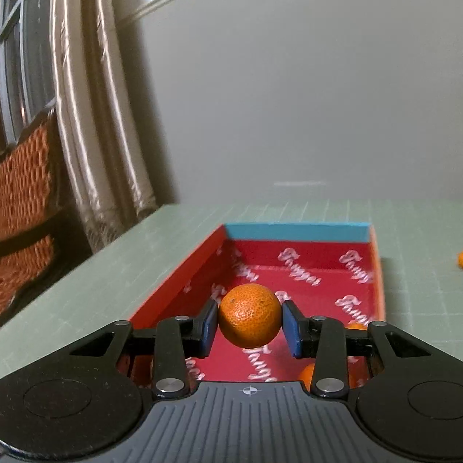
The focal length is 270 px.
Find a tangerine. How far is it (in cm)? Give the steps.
Position in the image: (249, 312)
Edge pixels: (250, 283), (250, 348)
Apparent span = 348 - 283 = 65 px
Physical span ~ 3.5 cm
Distance = focal length * physical span / apparent span = 270 * 3.5 / 65 = 14.5 cm
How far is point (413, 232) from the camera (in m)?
0.334
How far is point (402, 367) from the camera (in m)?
0.062
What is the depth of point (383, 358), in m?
0.069
